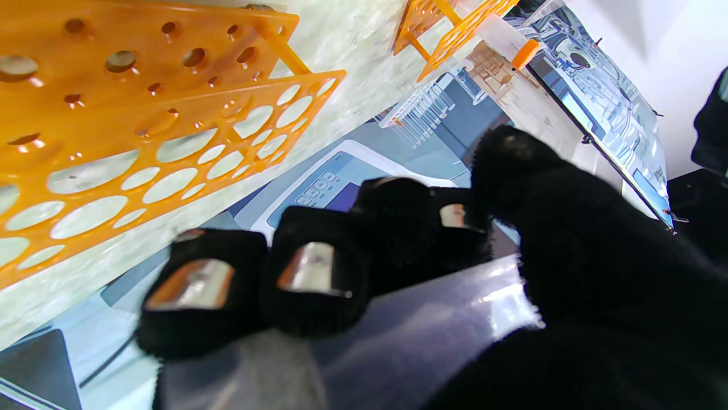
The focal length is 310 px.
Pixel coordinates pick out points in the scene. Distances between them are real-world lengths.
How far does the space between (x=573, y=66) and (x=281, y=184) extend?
191.7 centimetres

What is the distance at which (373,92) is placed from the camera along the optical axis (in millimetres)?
516

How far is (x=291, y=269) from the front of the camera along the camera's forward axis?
0.211 feet

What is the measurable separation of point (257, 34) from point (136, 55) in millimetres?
67

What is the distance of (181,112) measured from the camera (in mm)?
116

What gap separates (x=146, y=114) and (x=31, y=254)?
80 mm

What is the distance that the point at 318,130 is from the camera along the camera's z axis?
46.1cm

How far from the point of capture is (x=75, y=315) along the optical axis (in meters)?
0.442

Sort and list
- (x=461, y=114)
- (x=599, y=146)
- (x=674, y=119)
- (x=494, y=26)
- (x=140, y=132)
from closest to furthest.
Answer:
1. (x=140, y=132)
2. (x=494, y=26)
3. (x=461, y=114)
4. (x=599, y=146)
5. (x=674, y=119)

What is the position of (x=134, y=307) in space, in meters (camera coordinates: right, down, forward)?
(-0.352, 0.157, 0.477)

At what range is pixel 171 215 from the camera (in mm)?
338

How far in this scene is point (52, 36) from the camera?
0.108 metres

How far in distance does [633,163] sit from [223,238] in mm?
2010

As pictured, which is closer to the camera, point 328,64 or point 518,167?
point 518,167

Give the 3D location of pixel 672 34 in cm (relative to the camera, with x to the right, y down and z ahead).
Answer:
(265.5, -146.7, 259.2)

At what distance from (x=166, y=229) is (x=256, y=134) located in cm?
24.7

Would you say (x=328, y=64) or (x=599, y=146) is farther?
(x=599, y=146)

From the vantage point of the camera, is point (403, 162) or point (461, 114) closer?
point (403, 162)

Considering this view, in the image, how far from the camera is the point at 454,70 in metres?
1.158

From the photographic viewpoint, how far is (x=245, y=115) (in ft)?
0.496

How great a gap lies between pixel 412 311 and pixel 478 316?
0.016 metres

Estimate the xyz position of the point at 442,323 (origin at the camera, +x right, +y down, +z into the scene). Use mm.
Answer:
(18, 27, 70)

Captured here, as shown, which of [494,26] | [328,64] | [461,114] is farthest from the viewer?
[461,114]
